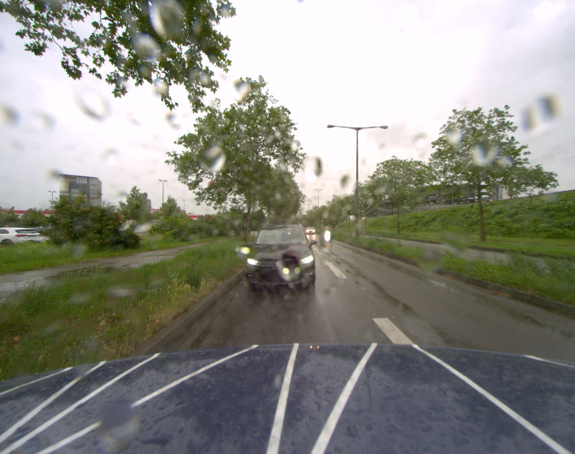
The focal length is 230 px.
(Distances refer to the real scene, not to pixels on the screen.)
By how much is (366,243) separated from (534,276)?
10.4 metres

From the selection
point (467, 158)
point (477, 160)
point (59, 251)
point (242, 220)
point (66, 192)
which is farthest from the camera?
point (242, 220)

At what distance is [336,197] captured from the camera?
245 feet

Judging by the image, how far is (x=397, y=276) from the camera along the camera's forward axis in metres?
7.19

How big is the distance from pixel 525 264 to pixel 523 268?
8.0 inches

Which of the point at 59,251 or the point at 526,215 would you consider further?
the point at 526,215

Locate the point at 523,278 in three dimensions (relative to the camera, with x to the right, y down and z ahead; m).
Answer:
(5.10, 1.10, 4.78)

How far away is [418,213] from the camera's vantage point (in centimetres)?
5962

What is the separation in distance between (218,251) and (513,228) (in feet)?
110

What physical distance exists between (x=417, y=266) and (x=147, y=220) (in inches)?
1230

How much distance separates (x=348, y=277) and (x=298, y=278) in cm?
248

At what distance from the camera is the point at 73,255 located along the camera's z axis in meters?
12.1

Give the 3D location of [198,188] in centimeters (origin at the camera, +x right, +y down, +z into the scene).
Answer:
(-655, -286, 1750)

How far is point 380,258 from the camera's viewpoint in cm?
1100

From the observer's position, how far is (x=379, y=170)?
112 ft

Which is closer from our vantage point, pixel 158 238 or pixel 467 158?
pixel 467 158

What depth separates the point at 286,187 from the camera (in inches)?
1206

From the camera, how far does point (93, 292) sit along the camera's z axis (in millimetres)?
4937

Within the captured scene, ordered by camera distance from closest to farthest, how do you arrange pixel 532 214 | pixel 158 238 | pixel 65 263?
pixel 65 263, pixel 158 238, pixel 532 214

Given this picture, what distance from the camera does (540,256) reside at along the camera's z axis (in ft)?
36.9

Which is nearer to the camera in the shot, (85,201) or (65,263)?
(65,263)

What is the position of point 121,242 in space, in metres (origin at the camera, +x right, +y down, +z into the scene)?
(-10.57, 1.00, 15.26)

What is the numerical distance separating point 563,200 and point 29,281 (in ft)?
141
